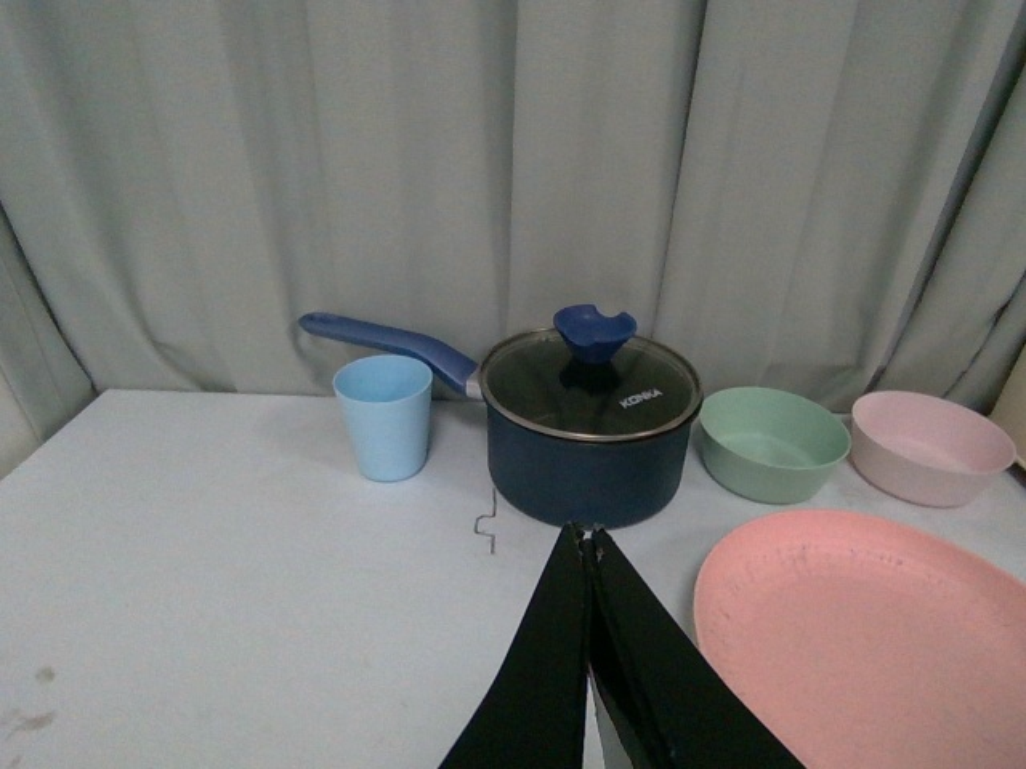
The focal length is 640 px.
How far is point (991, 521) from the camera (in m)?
0.502
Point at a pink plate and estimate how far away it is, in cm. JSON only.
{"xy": [868, 636], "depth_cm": 39.4}
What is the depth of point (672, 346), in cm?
57.2
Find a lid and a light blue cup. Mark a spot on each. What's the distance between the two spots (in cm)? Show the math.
Lid: pixel (643, 393), depth ~ 46.3 cm
Light blue cup: pixel (390, 455), depth ~ 50.7 cm
Difference across the image ~ 19.7 cm
Depth difference = 50.7 - 46.3 = 4.4 cm
Total distance = sqrt(difference across the image**2 + depth difference**2) = sqrt(19.7**2 + 4.4**2) = 20.2 cm
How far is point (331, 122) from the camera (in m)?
0.465
